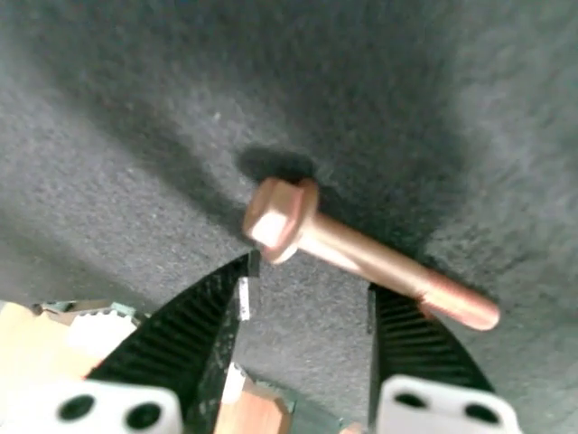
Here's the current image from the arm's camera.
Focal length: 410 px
**Give me the depth of the copper bolt at (361, 252). Use meters.**
0.111

**Find the depth of the black mat at (135, 118). Use meters.**
0.110

**depth from camera for the spot at pixel (61, 23)
Use meters.**
0.091

